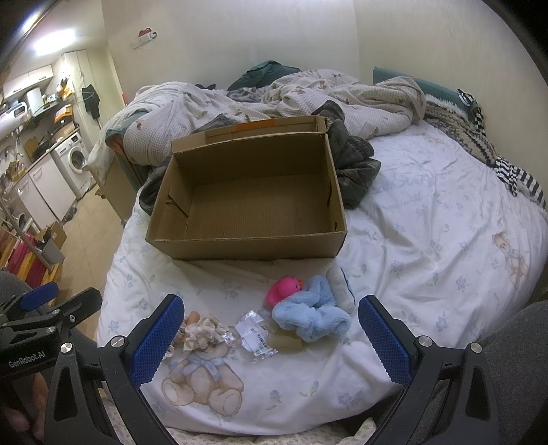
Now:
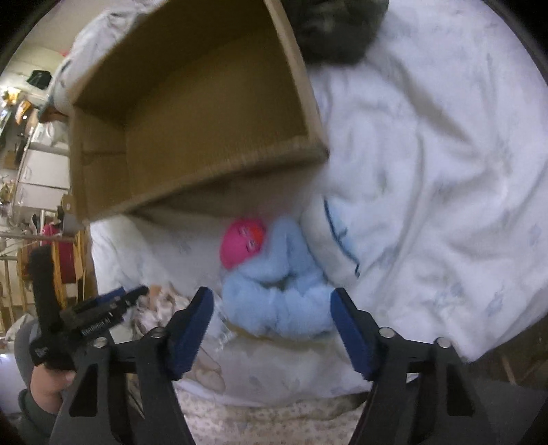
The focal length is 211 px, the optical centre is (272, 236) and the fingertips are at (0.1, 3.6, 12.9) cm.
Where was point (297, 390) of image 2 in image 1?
[315, 394]
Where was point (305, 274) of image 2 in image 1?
[327, 302]
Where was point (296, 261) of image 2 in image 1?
[324, 294]
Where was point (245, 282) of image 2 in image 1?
[293, 304]
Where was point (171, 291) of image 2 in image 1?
[213, 319]
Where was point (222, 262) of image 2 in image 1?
[272, 298]
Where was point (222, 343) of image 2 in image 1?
[256, 356]
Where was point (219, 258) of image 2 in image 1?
[264, 301]
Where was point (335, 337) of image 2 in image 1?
[347, 347]
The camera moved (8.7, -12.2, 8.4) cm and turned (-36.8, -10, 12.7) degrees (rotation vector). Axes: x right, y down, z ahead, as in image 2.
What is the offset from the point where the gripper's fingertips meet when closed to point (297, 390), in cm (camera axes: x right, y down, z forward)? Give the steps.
Same point in image 1: (315, 394)
Lens distortion: noticeable, but triangulation still works here
With the camera's turn undone = (315, 394) rotated by (36.8, 10, -12.7) degrees = (359, 226)
Shift in y = 226 - 390 = -164 px
Pixels from centre = 226 - 236 = -10 px
Depth = (focal length * move down - pixels from centre * move ahead) / shift = (211 * (-12.2) - (-10) * 8.4) / (-164) = (-2574.2 - (-84)) / (-164) = -2490.2 / (-164) = 15.2 cm
Right of the camera: about 2.3 cm
Down from the camera: about 13.9 cm
Offset = (right, down, depth) - fingertips = (2.3, 13.9, 15.2) - (0.1, 3.6, 12.9) = (2.2, 10.3, 2.3) cm
If I closed now, would that point be between the fingertips? no
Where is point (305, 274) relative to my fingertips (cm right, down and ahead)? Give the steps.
Same point in image 1: (327, 302)
Lens distortion: small
With the camera's turn undone = (327, 302) rotated by (36.8, 10, -12.7) degrees = (371, 142)
Shift in y = 142 - 274 = -132 px
Pixels from centre = 142 - 236 = -94 px
Depth = (focal length * move down - pixels from centre * move ahead) / shift = (211 * (-12.2) - (-94) * 8.4) / (-132) = (-2574.2 - (-789.6)) / (-132) = -1784.6 / (-132) = 13.5 cm
Right of the camera = (x - centre x) * depth / focal length = (305 - 272) * 13.5 / 211 = 2.1 cm
Down from the camera = (y - centre y) * depth / focal length = (274 - 236) * 13.5 / 211 = 2.4 cm
Offset = (right, down, depth) - fingertips = (2.1, 2.4, 13.5) - (0.1, 3.6, 12.9) = (2.0, -1.2, 0.6) cm
If I closed now, would that point be between the fingertips? maybe
